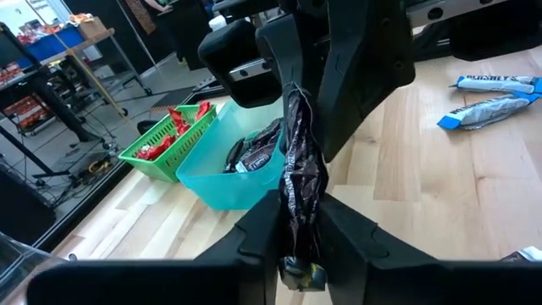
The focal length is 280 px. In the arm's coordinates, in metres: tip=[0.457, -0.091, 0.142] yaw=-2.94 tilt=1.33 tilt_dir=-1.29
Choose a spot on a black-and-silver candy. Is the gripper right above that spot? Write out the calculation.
Black-and-silver candy: at (301, 182)
Spot straight below the gripper: (298, 202)
Gap right in the picture ~ 0.005 m
Gap up in the picture ~ -0.006 m, after correcting for the viewing angle (in raw pixels, the point is above the landing spot)
Picture right, in the arm's axes = (cos(yaw), sin(yaw)) = (cos(-2.94), sin(-2.94)) = (-0.980, -0.200)
Picture up, in the arm's axes = (-sin(yaw), cos(yaw)) = (0.200, -0.980)
Move = gap right * picture right + gap up * picture up = 0.005 * (-0.980, -0.200) + (-0.006) * (0.200, -0.980) = (-0.006, 0.005) m
Goal = tip + move = (0.457, -0.091) + (-0.006, 0.005) = (0.451, -0.086) m
Distance to move = sqrt((-0.006)**2 + 0.005**2) = 0.008 m
Lined up (within 0.02 m)? 0.008 < 0.02, so yes
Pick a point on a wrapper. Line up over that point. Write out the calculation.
Wrapper: at (298, 251)
Spot straight below the gripper: (298, 202)
Gap right in the picture ~ 0.000 m
Gap up in the picture ~ -0.026 m
Picture right, in the arm's axes = (cos(yaw), sin(yaw)) = (cos(-2.94), sin(-2.94)) = (-0.980, -0.200)
Picture up, in the arm's axes = (-sin(yaw), cos(yaw)) = (0.200, -0.980)
Move = gap right * picture right + gap up * picture up = 0.000 * (-0.980, -0.200) + (-0.026) * (0.200, -0.980) = (-0.005, 0.025) m
Goal = tip + move = (0.457, -0.091) + (-0.005, 0.025) = (0.452, -0.066) m
Distance to move = sqrt((-0.005)**2 + 0.025**2) = 0.025 m
Already lined up (within 0.02 m)? 0.025 >= 0.02, so no
